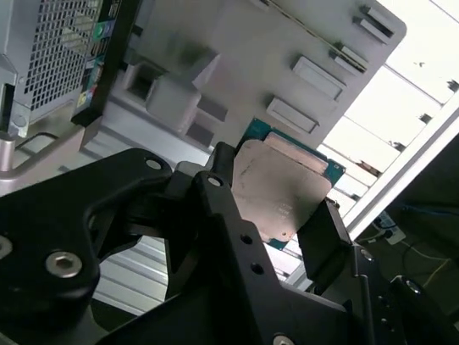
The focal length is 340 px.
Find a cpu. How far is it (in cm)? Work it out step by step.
Pixel: (278, 183)
Edge pixels: (234, 162), (314, 210)
Size in pixels = √((314 − 234)² + (210 − 162)²) = 93 px
Actual size ≈ 4.2 cm
Distance = focal length × actual size ÷ size in pixels = 340 × 4.2 ÷ 93 = 15.4 cm
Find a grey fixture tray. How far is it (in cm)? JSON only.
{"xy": [235, 51], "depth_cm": 33.2}
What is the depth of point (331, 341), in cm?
8.1
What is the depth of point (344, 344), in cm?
8.2
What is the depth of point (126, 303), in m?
0.553
